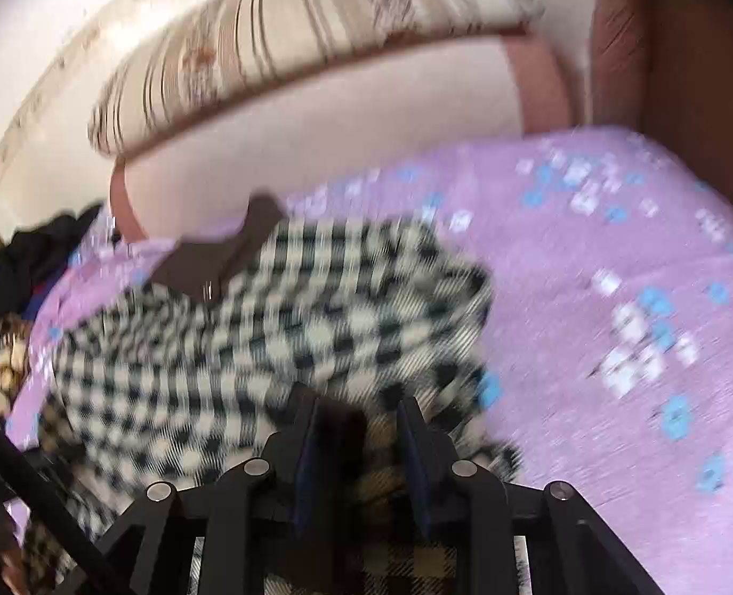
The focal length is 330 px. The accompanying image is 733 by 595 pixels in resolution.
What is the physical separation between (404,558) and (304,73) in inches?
20.08

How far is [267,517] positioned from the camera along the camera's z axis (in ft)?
0.202

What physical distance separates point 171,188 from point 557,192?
548mm

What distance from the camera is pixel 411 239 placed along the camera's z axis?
22.5 centimetres

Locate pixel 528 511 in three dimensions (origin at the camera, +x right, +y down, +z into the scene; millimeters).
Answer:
(42, 54, 63)

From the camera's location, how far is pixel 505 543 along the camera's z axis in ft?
0.160

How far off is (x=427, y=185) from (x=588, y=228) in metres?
0.171

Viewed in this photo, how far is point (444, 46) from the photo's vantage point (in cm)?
35.1

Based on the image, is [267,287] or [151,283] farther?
[151,283]

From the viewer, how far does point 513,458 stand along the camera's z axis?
4.99 inches

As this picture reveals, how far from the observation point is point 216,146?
426 millimetres

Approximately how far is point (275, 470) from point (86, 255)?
0.709 meters

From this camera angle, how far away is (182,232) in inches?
19.78

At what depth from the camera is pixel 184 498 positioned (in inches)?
2.55

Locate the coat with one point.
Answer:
(235,337)

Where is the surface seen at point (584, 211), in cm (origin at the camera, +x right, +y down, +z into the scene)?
(18.7, -7.7, 23.0)

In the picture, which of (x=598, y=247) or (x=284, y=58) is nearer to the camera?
(x=598, y=247)

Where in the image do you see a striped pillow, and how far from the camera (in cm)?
(298,43), 34.0 cm

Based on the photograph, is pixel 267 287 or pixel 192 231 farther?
pixel 192 231
